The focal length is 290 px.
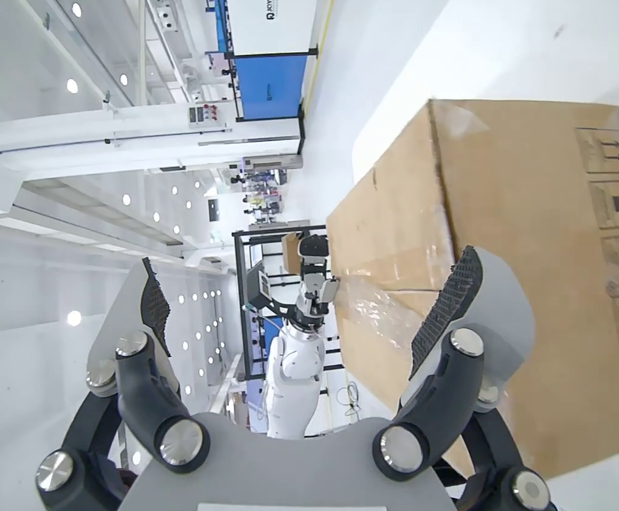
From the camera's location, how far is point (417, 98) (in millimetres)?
451

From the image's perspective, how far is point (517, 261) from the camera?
171 mm

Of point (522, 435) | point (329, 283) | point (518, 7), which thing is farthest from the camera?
point (329, 283)

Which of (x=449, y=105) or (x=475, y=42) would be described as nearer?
(x=449, y=105)

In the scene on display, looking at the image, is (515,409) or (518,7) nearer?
(515,409)

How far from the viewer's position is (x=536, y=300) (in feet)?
0.56

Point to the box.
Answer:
(504, 252)

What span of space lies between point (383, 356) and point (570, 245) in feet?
0.65

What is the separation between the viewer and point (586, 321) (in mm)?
171

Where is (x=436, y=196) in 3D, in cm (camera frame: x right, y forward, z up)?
(7.7, 17.7, 3.6)

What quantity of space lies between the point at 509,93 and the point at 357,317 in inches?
11.98

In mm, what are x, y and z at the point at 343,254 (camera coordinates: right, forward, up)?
(43, 415, 1)

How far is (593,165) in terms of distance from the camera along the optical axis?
17.9 centimetres

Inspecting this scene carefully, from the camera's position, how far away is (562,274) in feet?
0.56

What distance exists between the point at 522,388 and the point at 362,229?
0.20 metres

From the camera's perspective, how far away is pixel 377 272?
296mm

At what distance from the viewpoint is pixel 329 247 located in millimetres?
491

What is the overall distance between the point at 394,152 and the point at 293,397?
0.51m
